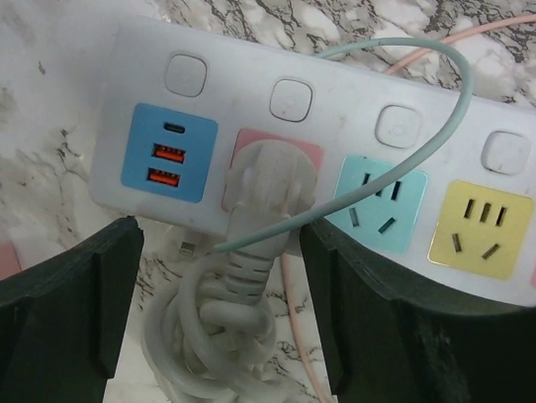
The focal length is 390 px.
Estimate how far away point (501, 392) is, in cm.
4.5
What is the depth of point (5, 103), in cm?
19.4
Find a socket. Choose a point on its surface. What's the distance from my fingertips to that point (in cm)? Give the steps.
Where the fingertips would meet: at (221, 225), depth: about 14.9 cm
Socket: at (484, 221), depth: about 15.0 cm
Forward = object depth - fingertip depth = 15.0 - 14.9 = 0.1 cm
Right of the fingertips: about 10.2 cm
Down from the fingertips: about -0.1 cm
Straight-line distance = sqrt(forward^2 + right^2 + down^2) = sqrt(0.1^2 + 10.2^2 + (-0.1)^2) = 10.2 cm
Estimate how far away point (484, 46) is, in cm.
17.3
